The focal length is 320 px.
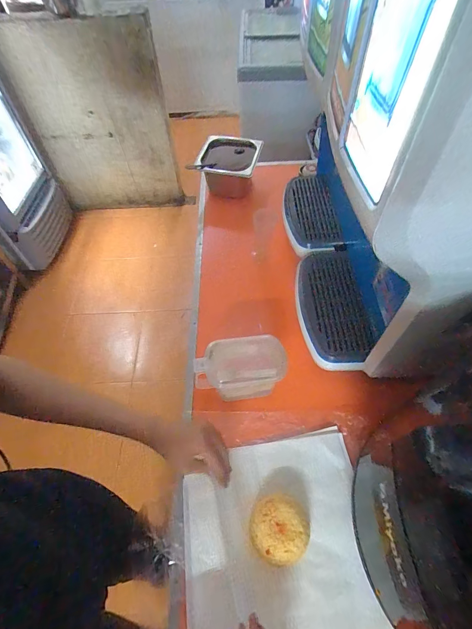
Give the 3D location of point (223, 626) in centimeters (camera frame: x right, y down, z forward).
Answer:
(-1.6, 40.4, 40.9)

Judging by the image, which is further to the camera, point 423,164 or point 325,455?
point 325,455

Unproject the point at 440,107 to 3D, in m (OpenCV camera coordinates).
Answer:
(0.127, -0.129, 0.196)

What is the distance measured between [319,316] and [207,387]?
250 mm

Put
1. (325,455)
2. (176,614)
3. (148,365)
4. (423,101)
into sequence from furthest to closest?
(148,365)
(325,455)
(176,614)
(423,101)

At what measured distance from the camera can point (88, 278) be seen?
190.8 cm

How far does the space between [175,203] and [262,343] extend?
6.358 ft

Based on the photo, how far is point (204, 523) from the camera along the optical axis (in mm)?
475

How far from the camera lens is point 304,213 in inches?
30.38

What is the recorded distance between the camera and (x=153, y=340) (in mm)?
1551

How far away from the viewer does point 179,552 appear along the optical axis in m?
0.453

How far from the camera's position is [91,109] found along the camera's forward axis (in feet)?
5.519

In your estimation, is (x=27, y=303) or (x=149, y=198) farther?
(x=149, y=198)

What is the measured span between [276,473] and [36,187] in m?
2.142

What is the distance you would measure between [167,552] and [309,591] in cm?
20.5

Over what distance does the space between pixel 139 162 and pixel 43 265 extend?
0.857m

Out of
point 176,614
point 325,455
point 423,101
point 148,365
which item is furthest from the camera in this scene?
point 148,365

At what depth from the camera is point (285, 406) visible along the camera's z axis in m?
0.579

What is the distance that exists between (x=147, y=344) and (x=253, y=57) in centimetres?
192.5

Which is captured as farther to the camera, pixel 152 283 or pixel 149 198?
pixel 149 198

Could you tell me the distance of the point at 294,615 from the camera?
1.379 feet

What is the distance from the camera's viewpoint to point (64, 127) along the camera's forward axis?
5.734ft

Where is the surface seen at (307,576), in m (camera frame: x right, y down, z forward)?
(0.100, 0.369, 0.444)
